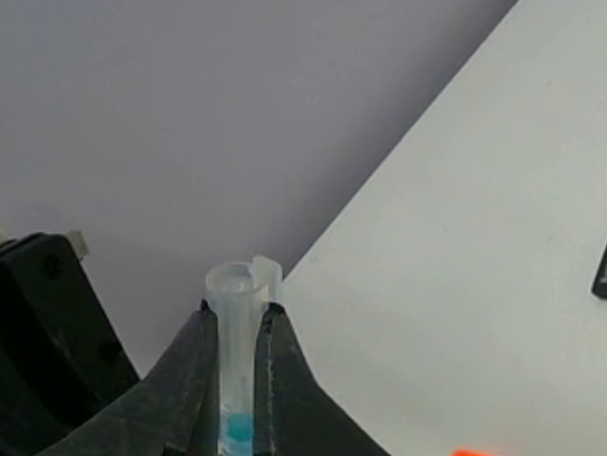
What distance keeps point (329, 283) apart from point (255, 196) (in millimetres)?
143

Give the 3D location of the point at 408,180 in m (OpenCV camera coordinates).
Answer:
(0.104, -0.047, 0.794)

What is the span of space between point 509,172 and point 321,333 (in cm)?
21.9

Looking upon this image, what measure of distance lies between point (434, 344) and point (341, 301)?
0.477 feet

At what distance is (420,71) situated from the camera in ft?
2.956

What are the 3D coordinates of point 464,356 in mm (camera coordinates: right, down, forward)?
(116, 92, 576)

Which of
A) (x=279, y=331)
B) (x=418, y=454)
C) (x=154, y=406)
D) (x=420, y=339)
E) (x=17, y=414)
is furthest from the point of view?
(x=420, y=339)

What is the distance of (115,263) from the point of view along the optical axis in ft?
2.653

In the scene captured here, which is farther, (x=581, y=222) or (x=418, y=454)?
(x=581, y=222)

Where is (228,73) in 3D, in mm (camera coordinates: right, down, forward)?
(-78, -159, 816)

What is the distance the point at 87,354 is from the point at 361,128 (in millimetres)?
683

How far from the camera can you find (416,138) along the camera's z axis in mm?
838

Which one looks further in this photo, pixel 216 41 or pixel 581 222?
pixel 216 41

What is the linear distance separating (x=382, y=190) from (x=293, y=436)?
740 mm

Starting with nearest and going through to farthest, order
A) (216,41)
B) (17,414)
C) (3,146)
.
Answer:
(17,414) < (3,146) < (216,41)

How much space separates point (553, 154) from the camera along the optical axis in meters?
0.655

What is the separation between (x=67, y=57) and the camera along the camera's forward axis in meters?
0.749

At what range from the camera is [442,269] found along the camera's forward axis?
660 mm

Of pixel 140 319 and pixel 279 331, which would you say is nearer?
pixel 279 331

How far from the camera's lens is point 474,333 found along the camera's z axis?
584mm

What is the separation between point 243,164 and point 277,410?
75.4 cm

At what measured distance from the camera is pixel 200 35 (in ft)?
2.613

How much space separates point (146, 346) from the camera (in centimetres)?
84.0
